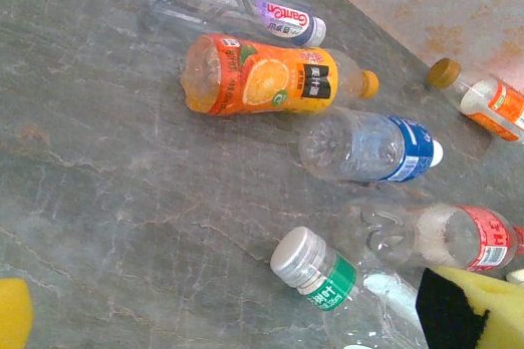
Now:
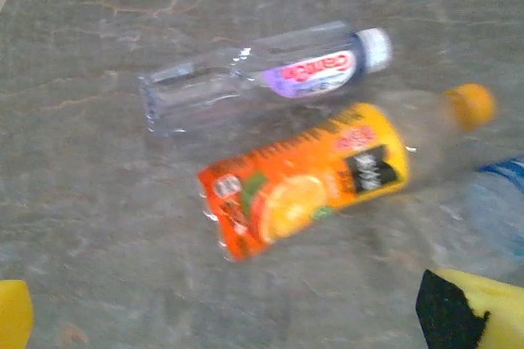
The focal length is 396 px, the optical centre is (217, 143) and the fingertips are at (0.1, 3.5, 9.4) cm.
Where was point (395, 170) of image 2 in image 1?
[328, 87]
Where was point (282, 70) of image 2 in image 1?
[268, 4]
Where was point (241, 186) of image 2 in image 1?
[240, 46]
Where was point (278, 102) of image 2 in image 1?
[255, 27]
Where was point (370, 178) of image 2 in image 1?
[315, 83]
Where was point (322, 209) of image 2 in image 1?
[281, 91]
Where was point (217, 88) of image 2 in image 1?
out of view
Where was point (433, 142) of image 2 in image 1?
[349, 87]
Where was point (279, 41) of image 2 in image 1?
out of view
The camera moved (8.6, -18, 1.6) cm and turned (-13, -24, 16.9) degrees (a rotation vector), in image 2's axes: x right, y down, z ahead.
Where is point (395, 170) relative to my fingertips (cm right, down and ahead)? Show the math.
In image 1: (328, 87)
Lens distortion: small
With the camera's turn undone = (328, 87) rotated by (13, 24, -16.9) degrees = (515, -108)
Shift in y = -108 - 170 = -278 px
Pixels from centre = -108 - 143 = -251 px
Depth = (focal length * move down - pixels from centre * move ahead) / shift = (396 * (-18) - (-251) * 1.6) / (-278) = (-7128 - (-401.6)) / (-278) = -6726.4 / (-278) = 24.2 cm
Right of the camera = (x - centre x) * depth / focal length = (395 - 217) * 24.2 / 396 = 10.9 cm
Down from the camera = (y - centre y) * depth / focal length = (170 - 143) * 24.2 / 396 = 1.6 cm
From the fingertips = (right, down, depth) - fingertips = (10.9, 1.6, 24.2) - (0.1, 3.5, 9.4) = (10.8, -1.9, 14.8) cm
Between the fingers? no
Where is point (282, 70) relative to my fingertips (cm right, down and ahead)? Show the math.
In image 1: (268, 4)
Lens distortion: small
With the camera's turn undone = (268, 4) rotated by (13, 24, -16.9) degrees = (401, -178)
Shift in y = -178 - 70 = -248 px
Pixels from centre = -178 - 143 = -321 px
Depth = (focal length * move down - pixels from centre * move ahead) / shift = (396 * (-18) - (-321) * 1.6) / (-248) = (-7128 - (-513.6)) / (-248) = -6614.4 / (-248) = 26.7 cm
Right of the camera = (x - centre x) * depth / focal length = (282 - 217) * 26.7 / 396 = 4.4 cm
Down from the camera = (y - centre y) * depth / focal length = (70 - 143) * 26.7 / 396 = -4.9 cm
From the fingertips = (right, down, depth) - fingertips = (4.4, -4.9, 26.7) - (0.1, 3.5, 9.4) = (4.3, -8.4, 17.3) cm
Between the fingers? no
